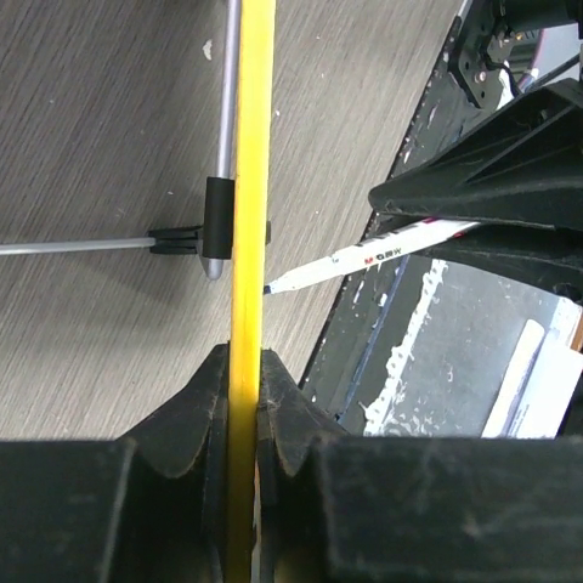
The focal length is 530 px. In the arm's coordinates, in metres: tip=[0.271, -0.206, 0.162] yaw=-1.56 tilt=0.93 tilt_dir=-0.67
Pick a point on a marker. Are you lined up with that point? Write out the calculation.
Marker: at (367, 255)
Going straight down, the gripper lands at: (51, 283)
Offset right in the image ~ 0.077 m
Offset up in the image ~ 0.021 m
Image right, in the arm's axes = (cos(yaw), sin(yaw)) = (cos(-1.56), sin(-1.56)) = (0.011, -1.000)
Image up, in the arm's axes = (-sin(yaw), cos(yaw)) = (1.000, 0.011)
Move = offset right * image right + offset up * image up = 0.077 * (0.011, -1.000) + 0.021 * (1.000, 0.011) = (0.022, -0.077) m
Goal = tip + move = (0.271, -0.206) + (0.022, -0.077) = (0.293, -0.283) m
Distance to move = sqrt(0.022**2 + (-0.077)**2) = 0.080 m
Lined up (within 0.02 m)? 0.080 >= 0.02, so no
